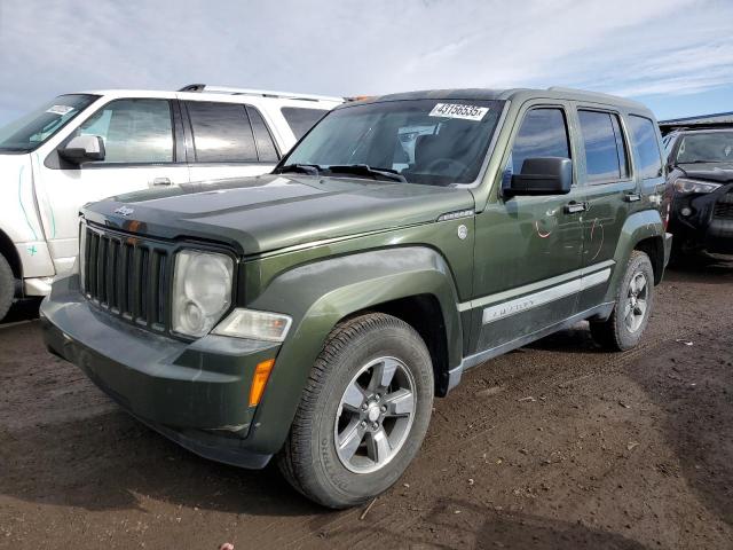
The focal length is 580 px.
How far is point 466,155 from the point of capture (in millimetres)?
3227

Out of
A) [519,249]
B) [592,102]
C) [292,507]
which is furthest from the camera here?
[592,102]

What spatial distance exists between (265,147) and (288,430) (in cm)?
450

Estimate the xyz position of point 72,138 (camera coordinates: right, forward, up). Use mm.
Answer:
(-2562, 5098, 1194)

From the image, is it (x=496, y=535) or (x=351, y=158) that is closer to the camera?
(x=496, y=535)

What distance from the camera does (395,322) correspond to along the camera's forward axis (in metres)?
2.64

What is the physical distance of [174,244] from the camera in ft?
7.65

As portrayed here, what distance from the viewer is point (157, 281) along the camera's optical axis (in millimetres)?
2383

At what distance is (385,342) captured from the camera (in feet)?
8.35

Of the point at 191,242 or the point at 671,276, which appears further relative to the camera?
the point at 671,276

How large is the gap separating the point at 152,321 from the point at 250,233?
591 mm

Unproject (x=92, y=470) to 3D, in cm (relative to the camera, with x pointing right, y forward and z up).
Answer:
(-134, 285, -95)

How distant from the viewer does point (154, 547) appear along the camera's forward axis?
91.6 inches

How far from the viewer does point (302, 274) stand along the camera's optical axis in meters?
2.29

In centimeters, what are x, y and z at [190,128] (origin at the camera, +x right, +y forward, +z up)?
(-174, 578, 144)

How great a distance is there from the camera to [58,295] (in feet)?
10.1

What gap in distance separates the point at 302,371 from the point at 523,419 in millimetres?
1793

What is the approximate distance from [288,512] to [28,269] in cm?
352

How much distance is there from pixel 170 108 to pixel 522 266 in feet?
13.1

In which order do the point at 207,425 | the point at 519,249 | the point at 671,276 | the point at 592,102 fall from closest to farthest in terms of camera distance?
1. the point at 207,425
2. the point at 519,249
3. the point at 592,102
4. the point at 671,276

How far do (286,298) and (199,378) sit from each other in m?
0.43

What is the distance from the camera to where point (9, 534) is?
237 cm

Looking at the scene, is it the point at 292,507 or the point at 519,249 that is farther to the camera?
the point at 519,249
